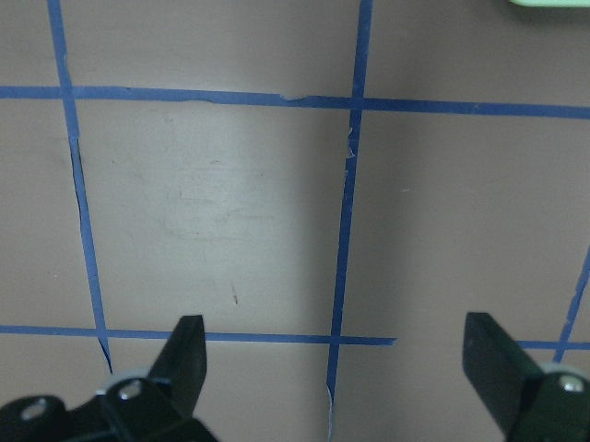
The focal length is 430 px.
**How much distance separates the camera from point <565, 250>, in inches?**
16 inches

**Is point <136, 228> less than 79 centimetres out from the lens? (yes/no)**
yes

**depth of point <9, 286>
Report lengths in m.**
0.42 metres

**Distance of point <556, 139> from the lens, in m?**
0.37 metres

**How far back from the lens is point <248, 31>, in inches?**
13 inches

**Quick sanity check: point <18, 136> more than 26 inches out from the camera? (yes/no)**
no

